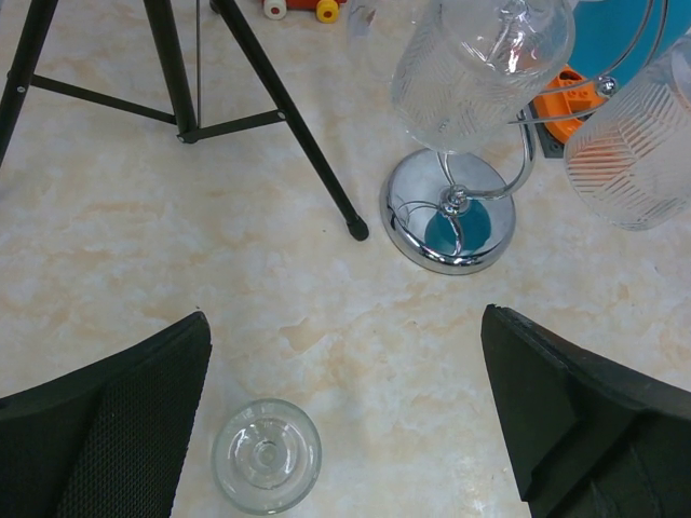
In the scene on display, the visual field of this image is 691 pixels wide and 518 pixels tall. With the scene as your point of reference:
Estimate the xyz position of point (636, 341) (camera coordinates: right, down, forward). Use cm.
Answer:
(30.3, 8.6, 47.8)

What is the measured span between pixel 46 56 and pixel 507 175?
532mm

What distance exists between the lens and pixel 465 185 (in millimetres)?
496

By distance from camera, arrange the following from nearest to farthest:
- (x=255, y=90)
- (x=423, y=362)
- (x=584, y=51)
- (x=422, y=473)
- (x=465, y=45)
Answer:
(x=465, y=45), (x=584, y=51), (x=422, y=473), (x=423, y=362), (x=255, y=90)

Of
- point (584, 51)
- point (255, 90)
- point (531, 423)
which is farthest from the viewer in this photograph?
point (255, 90)

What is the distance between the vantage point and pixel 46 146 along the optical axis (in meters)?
0.468

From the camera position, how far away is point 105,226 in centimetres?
44.5

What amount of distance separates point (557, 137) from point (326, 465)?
449 mm

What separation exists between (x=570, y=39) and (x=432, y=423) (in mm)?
329

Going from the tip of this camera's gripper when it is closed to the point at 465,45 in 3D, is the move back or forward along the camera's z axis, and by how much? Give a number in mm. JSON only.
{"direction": "forward", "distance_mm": 43}

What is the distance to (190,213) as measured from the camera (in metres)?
0.463

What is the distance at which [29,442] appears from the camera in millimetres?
65

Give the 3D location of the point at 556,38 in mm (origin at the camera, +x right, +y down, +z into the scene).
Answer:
(87, -91, 190)

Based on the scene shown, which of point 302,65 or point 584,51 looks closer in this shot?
point 584,51

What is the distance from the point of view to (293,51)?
56.3 centimetres

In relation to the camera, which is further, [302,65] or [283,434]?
[302,65]

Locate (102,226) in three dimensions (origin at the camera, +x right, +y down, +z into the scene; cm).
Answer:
(-23.2, -3.1, 44.4)

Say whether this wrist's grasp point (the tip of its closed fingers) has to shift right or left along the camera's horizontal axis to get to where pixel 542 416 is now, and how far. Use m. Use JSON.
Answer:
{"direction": "right", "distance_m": 0.042}

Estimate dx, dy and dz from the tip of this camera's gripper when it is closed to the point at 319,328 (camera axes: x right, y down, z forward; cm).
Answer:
(-2.7, 4.6, 28.7)

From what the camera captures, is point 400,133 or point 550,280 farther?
point 400,133

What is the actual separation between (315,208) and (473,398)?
24.1 cm

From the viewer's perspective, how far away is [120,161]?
1.553 ft

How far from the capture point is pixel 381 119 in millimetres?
542

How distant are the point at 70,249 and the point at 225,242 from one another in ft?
0.457

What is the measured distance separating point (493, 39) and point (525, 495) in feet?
0.547

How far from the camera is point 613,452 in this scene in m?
0.076

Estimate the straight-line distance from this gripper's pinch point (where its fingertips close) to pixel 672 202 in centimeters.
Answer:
17.6
